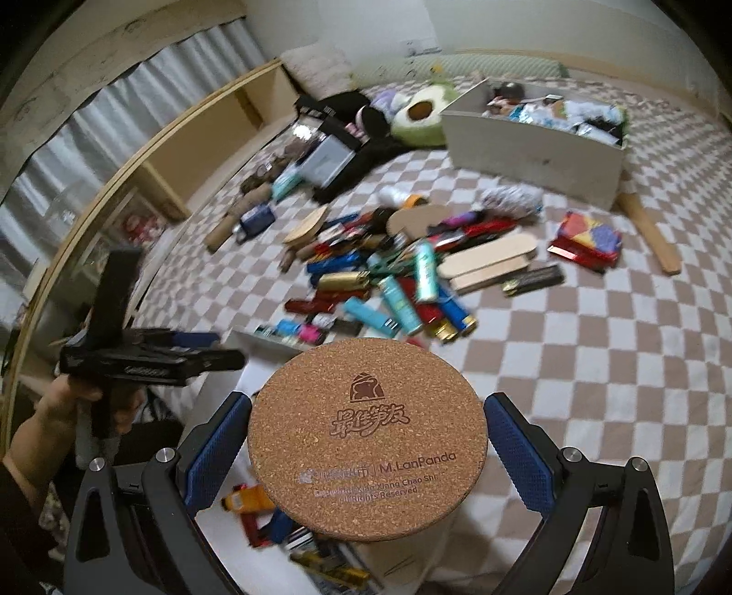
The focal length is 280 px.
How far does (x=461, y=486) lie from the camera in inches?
3.13

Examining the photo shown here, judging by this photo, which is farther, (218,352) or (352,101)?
(352,101)

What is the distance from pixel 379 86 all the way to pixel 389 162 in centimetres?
71.7

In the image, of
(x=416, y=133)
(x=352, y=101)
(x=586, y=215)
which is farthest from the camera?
(x=352, y=101)

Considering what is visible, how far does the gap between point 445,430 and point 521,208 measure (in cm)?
32.9

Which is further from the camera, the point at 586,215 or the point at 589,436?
the point at 586,215

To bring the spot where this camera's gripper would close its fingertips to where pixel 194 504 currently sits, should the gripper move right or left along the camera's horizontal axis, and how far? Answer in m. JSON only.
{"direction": "left", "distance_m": 0.051}

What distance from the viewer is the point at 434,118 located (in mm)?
444

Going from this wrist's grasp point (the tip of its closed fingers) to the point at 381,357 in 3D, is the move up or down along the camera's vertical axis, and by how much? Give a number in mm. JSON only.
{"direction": "up", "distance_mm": 19}

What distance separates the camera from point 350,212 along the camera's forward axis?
481 mm

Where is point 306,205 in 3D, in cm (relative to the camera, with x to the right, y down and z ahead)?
(-13.0, -23.0, 55.2)

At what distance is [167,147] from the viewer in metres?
0.701

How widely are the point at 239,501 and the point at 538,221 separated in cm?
50.2

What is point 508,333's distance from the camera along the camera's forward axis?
0.264 metres

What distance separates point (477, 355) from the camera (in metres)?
0.265

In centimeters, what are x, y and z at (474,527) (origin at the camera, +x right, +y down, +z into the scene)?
(8.8, 17.8, 17.6)

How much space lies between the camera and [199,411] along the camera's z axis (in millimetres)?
298

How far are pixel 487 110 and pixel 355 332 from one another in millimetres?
547

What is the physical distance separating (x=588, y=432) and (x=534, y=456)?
19.3cm

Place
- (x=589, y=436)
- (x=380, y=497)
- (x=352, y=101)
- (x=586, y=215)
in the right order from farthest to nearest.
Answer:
(x=352, y=101)
(x=586, y=215)
(x=589, y=436)
(x=380, y=497)

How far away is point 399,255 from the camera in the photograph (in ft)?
1.135

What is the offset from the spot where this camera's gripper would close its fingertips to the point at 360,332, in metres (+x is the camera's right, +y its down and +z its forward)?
(-0.011, -0.016, 0.201)

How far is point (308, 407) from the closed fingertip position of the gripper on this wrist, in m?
0.036

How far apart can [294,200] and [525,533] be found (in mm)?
678

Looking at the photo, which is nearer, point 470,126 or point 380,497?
point 380,497

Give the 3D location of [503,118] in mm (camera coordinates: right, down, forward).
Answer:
(197, -288, 305)

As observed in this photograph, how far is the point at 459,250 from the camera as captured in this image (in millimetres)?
335
